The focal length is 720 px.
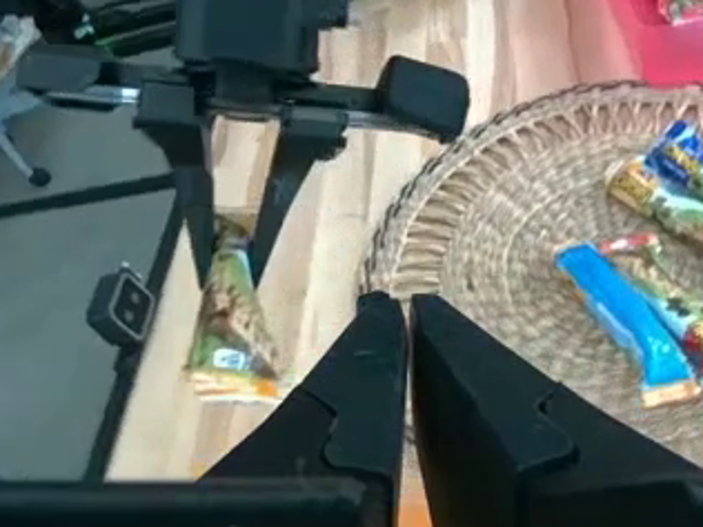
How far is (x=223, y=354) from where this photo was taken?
0.272 metres

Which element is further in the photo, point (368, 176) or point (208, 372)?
point (368, 176)

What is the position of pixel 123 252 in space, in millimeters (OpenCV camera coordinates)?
(-634, -33, 2014)

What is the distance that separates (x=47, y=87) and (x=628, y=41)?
502mm

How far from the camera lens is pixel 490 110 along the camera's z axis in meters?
0.640

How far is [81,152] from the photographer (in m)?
2.399

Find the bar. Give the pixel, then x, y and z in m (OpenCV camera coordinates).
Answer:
[228,323], at (-0.047, 0.022, 0.280)

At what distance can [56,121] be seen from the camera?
2588 millimetres

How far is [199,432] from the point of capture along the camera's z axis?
540mm

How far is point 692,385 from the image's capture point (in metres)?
0.421

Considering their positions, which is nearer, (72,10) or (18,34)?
(72,10)

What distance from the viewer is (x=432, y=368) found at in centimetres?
8.9

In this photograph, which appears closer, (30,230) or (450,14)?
(450,14)

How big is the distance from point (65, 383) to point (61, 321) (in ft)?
0.688

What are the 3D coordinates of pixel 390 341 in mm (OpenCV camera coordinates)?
(5, 9, 88)

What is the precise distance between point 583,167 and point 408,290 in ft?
0.549

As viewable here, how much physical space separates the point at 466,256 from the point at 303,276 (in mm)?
136

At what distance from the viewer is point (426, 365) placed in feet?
0.298
